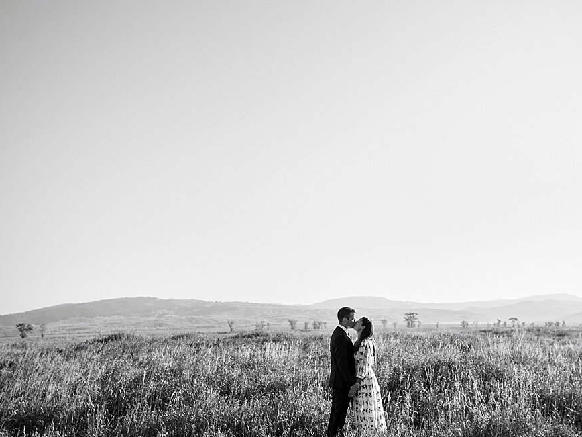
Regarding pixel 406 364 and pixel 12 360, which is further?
pixel 12 360

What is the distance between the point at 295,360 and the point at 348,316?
17.3 feet

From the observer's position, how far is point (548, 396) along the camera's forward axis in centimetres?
615

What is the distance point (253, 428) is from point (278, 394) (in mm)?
1561

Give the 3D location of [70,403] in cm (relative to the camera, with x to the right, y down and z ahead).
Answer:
(-331, 293, 755)

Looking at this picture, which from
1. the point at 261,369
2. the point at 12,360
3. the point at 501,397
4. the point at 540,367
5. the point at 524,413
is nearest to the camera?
the point at 524,413

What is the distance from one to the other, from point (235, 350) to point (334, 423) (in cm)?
822

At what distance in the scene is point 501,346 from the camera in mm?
10843

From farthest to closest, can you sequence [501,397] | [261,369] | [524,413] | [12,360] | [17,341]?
[17,341] → [12,360] → [261,369] → [501,397] → [524,413]

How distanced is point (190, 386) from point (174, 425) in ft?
6.11

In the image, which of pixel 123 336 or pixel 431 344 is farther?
pixel 123 336

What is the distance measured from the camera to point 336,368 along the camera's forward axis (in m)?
5.65

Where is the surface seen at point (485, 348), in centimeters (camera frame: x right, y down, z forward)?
(510, 346, 1078)

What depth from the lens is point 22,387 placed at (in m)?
8.85

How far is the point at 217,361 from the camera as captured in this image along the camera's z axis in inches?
412

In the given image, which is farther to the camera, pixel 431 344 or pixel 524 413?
pixel 431 344

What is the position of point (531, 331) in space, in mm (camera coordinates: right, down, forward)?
(14576, 6952, 24491)

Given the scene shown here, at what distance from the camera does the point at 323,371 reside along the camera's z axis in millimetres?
9130

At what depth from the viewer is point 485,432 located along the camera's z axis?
5100 millimetres

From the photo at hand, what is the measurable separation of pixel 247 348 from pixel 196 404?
6.61m

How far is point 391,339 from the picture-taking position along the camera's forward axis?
14.2 meters

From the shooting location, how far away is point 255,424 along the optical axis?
20.2ft

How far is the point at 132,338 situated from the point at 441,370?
46.3 ft
